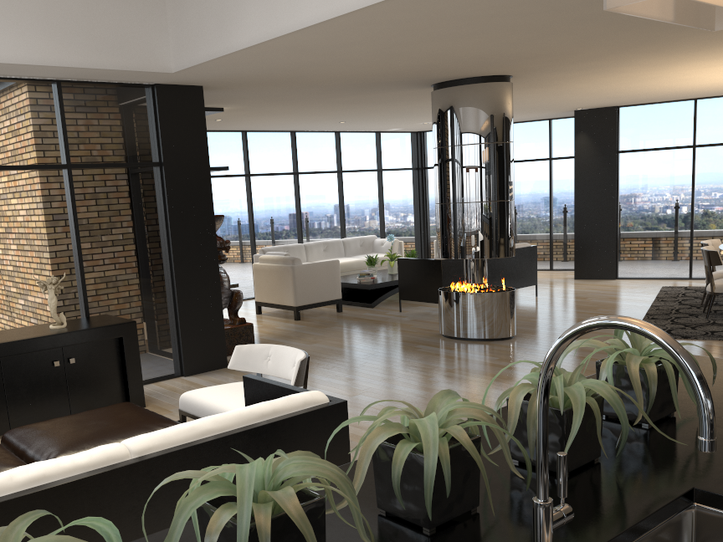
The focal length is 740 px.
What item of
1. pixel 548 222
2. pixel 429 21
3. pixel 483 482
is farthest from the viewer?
pixel 548 222

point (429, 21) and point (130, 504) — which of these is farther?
point (429, 21)

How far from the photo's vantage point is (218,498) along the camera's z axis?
116 cm

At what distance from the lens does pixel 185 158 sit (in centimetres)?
699

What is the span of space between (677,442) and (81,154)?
235 inches

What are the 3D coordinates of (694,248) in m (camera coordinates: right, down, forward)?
(5.17, -0.33, 11.73)

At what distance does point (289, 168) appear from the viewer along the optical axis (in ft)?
41.9

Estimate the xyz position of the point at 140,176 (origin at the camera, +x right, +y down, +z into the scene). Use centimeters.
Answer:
(-203, -87, 681)

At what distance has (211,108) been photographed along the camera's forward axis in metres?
8.77

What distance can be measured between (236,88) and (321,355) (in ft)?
9.24

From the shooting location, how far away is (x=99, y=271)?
658cm

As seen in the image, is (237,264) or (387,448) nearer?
(387,448)

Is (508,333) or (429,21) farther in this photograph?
(508,333)

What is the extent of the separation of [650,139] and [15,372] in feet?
32.7

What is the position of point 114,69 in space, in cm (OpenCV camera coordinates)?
(-197, -159, 596)

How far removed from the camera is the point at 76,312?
6.45 meters

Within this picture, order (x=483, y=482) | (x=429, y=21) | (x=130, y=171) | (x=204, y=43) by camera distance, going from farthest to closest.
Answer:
(x=130, y=171), (x=204, y=43), (x=429, y=21), (x=483, y=482)

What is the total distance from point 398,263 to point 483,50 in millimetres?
4255

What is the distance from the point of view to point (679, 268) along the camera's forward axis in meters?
11.8

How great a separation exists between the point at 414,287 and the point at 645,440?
26.8 feet

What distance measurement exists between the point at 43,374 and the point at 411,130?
33.1ft

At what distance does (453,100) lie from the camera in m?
7.81

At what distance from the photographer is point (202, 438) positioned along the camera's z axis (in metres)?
2.88
